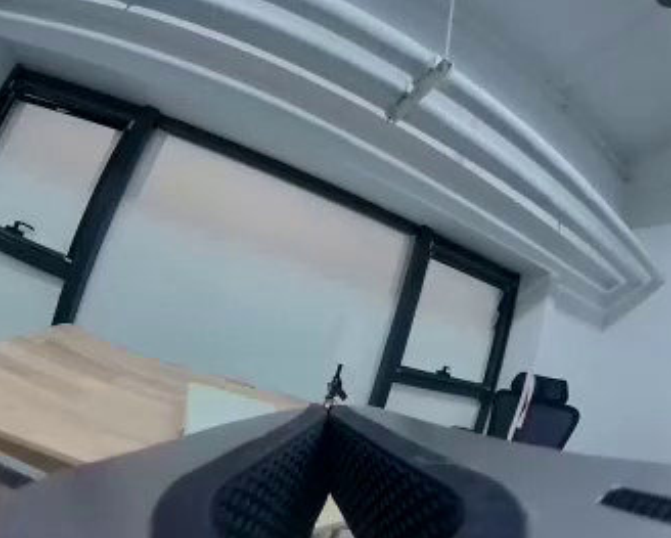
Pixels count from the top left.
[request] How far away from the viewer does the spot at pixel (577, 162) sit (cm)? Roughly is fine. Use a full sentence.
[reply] Measured from the camera, the spot at pixel (577, 162) is 186 cm away.
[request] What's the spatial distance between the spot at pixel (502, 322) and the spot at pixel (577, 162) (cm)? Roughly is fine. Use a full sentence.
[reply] Measured point to point, the spot at pixel (502, 322) and the spot at pixel (577, 162) are 129 cm apart.
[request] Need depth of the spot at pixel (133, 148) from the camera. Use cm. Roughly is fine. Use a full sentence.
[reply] The depth of the spot at pixel (133, 148) is 125 cm.
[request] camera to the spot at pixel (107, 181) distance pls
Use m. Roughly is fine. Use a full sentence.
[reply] The camera is separated from the spot at pixel (107, 181) by 1.20 m.
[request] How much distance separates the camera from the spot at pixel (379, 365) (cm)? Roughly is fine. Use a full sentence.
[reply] In camera coordinates, the spot at pixel (379, 365) has a depth of 170 cm.
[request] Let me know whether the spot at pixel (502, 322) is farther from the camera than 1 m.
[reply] Yes.
